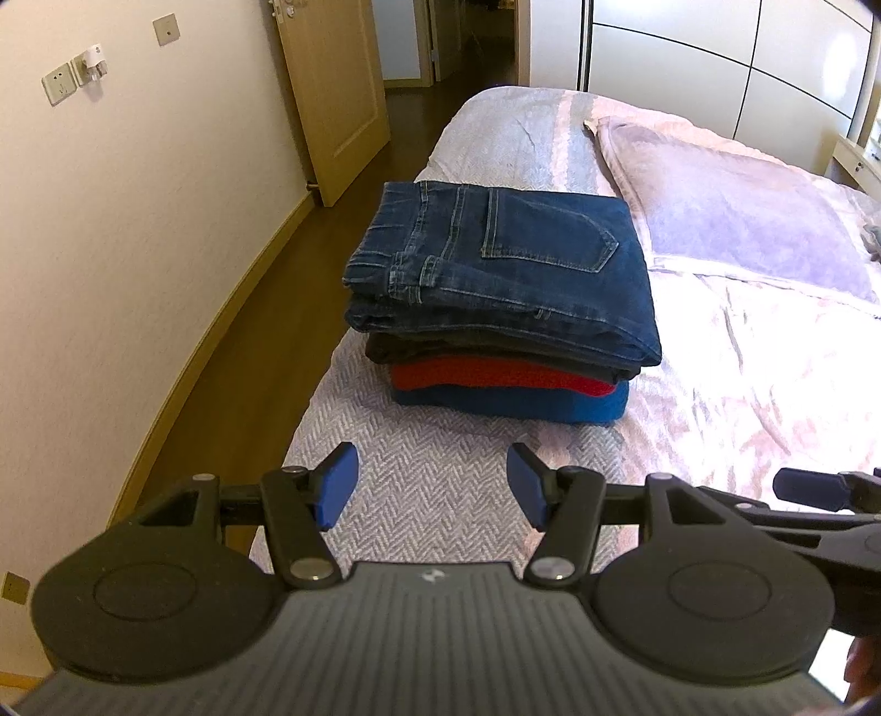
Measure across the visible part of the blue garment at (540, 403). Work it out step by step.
Real size ≈ 21.3 cm
Edge pixels: (437, 406), (626, 402)
Apparent size = √((626 - 437)² + (406 - 402)²) = 189 px
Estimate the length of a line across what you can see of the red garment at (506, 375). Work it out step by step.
Real size ≈ 20.2 cm
Edge pixels: (391, 371), (588, 378)
Apparent size = √((588 - 391)² + (378 - 371)²) = 197 px
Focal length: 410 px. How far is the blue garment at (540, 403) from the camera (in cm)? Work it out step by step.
Distance = focal length · real size / apparent size = 410 · 21.3 / 189 = 46.2 cm
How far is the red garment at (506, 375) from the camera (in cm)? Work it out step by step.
Distance = focal length · real size / apparent size = 410 · 20.2 / 197 = 42.0 cm
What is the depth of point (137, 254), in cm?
94.5
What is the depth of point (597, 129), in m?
0.788
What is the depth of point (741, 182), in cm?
62.3
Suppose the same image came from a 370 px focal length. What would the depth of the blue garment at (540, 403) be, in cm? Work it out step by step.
Distance = focal length · real size / apparent size = 370 · 21.3 / 189 = 41.7 cm
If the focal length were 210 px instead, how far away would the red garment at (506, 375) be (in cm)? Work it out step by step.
Distance = focal length · real size / apparent size = 210 · 20.2 / 197 = 21.5 cm
